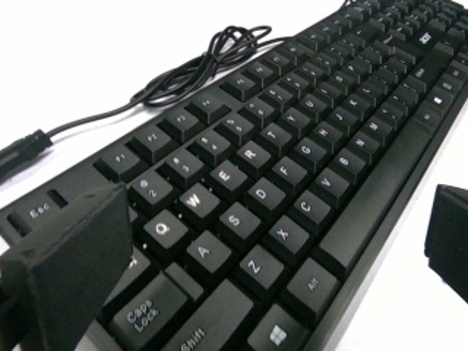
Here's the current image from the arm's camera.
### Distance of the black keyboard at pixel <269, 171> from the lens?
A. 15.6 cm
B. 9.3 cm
A. 15.6 cm

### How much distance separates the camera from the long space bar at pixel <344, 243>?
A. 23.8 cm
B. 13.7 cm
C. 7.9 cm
B. 13.7 cm

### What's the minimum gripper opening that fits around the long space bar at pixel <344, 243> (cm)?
1.6 cm.

